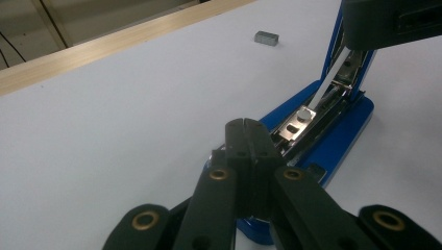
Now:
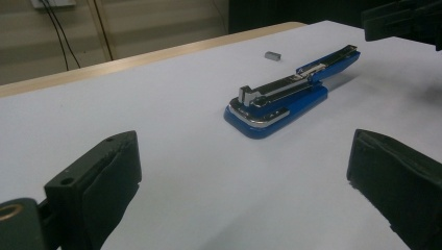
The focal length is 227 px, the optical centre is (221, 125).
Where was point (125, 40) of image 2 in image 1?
[75, 15]
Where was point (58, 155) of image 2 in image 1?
out of view
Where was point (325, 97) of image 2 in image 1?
[370, 118]
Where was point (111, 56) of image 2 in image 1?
[61, 38]
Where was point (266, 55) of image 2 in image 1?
[257, 38]
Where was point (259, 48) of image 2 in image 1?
[246, 25]
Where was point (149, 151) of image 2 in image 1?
out of view
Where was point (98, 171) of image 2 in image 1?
on the gripper
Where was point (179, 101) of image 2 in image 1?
[118, 153]
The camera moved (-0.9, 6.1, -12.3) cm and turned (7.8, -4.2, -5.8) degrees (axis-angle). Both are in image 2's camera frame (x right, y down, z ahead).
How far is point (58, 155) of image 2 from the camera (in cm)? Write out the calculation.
In image 1: out of view, so can't triangulate
Depth by eye ≈ 20.2 cm
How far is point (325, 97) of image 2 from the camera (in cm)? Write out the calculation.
In image 1: (370, 118)
Lens distortion: small
With the camera's turn undone = (370, 118) rotated by (-7.8, 4.2, 5.8) degrees = (395, 166)
Parallax in x = 395 - 325 = 70 px
Pixels from centre = 395 - 221 = 174 px
Depth = (focal length * move right - pixels from centre * move ahead) / parallax = (227 * (-0.9) - 174 * (-12.3)) / 70 = (-204.3 - (-2140.2)) / 70 = 1935.9 / 70 = 27.7 cm
